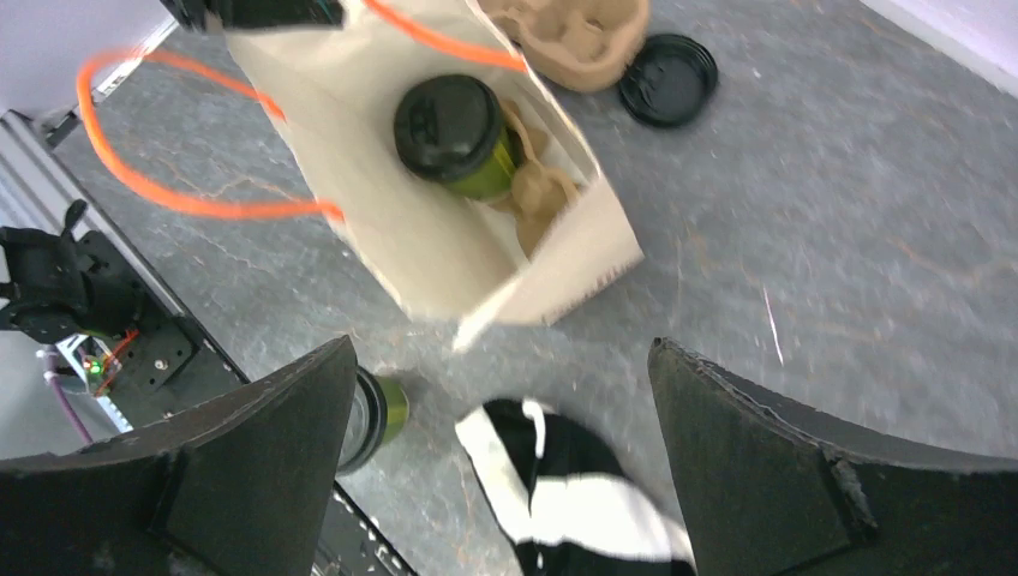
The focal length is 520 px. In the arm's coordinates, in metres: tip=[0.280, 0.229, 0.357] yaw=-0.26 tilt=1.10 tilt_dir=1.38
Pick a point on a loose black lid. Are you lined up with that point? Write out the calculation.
Loose black lid: pixel (668, 81)
Where the gripper would land, going straight down: (552, 383)
Error right in the picture ≈ 0.118 m
Error up in the picture ≈ 0.290 m
Picture right, in the arm's axes = (cos(yaw), sin(yaw)) = (cos(-0.26), sin(-0.26)) = (0.966, -0.257)
Picture up, in the arm's axes = (-sin(yaw), cos(yaw)) = (0.257, 0.966)
Move = error right × picture right + error up × picture up = 0.118 × (0.966, -0.257) + 0.290 × (0.257, 0.966) = (0.189, 0.250) m
New position = tip + move = (0.280, 0.229) + (0.189, 0.250) = (0.469, 0.479) m
Distance to move = √(0.189² + 0.250²) = 0.313 m
Lined up (within 0.02 m)? 0.313 ≥ 0.02, so no
